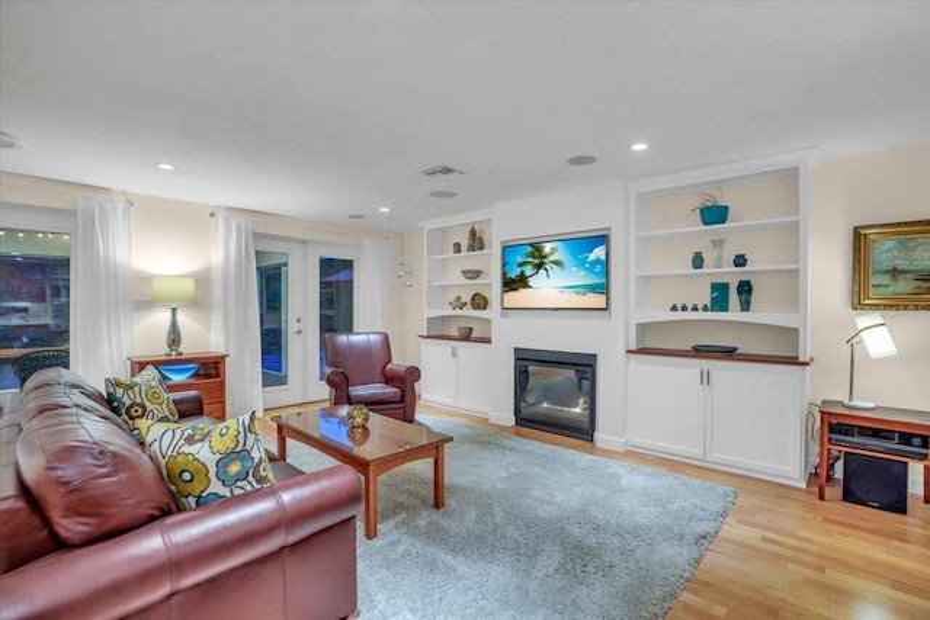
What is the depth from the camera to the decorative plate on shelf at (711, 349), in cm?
361.8
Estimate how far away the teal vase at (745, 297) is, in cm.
352.9
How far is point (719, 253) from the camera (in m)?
3.660
